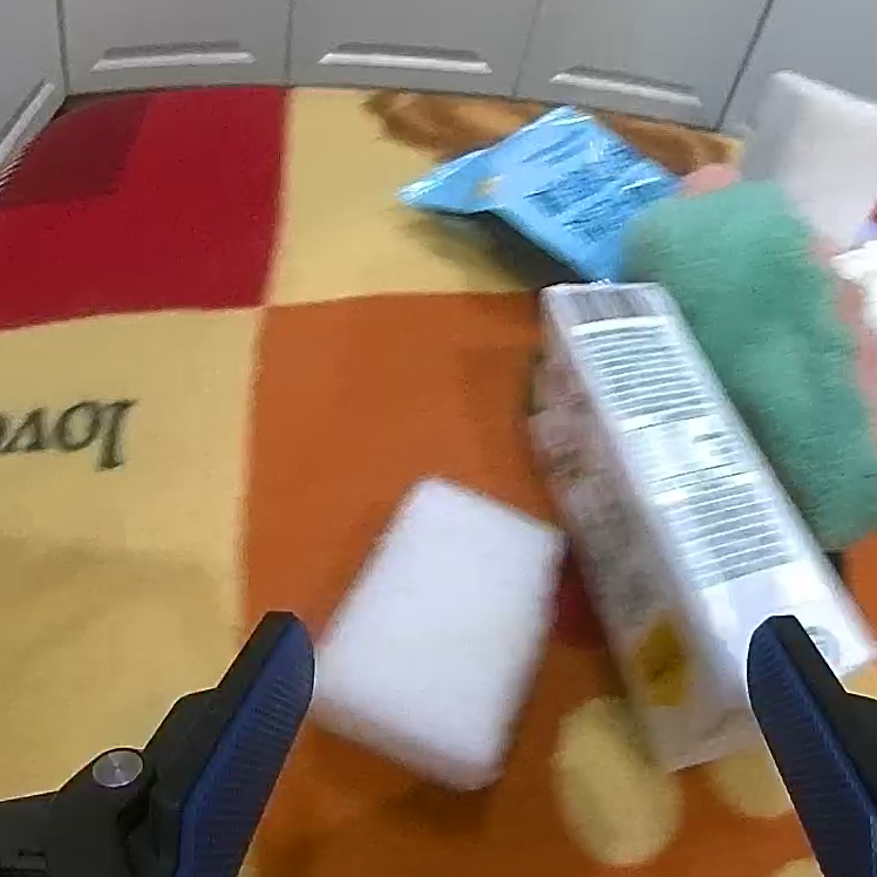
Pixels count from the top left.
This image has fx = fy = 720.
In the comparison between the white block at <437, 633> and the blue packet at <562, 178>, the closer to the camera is the white block.
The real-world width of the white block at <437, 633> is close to four centimetres.
